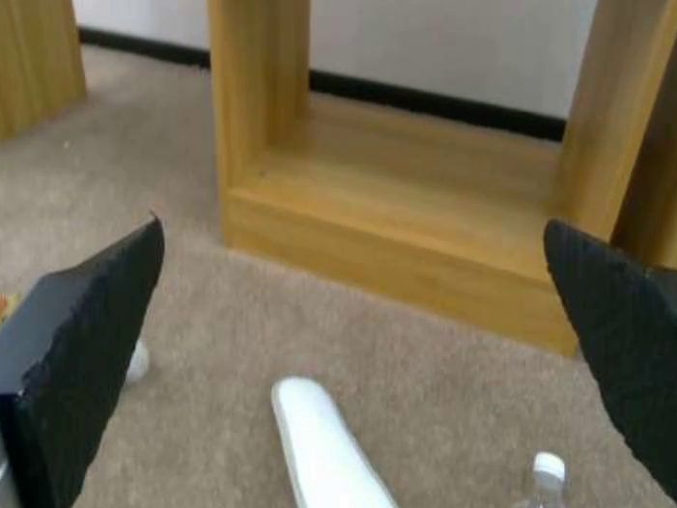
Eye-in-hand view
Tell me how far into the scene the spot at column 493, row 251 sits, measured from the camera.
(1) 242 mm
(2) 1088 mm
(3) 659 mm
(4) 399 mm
(3)
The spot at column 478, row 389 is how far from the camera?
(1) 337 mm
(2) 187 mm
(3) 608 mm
(3)
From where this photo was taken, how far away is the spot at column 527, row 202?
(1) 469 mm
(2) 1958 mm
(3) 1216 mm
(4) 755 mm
(4)
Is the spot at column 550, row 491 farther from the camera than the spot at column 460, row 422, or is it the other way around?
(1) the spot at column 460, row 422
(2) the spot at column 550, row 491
(1)
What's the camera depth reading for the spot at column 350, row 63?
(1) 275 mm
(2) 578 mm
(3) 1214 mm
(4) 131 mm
(3)
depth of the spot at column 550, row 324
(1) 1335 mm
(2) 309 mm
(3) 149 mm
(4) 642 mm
(4)
